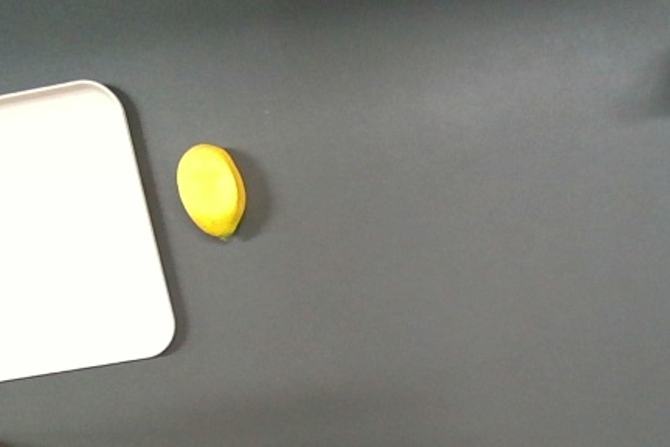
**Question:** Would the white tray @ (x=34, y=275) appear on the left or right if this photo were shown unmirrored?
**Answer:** left

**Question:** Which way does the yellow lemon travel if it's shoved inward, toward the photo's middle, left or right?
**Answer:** right

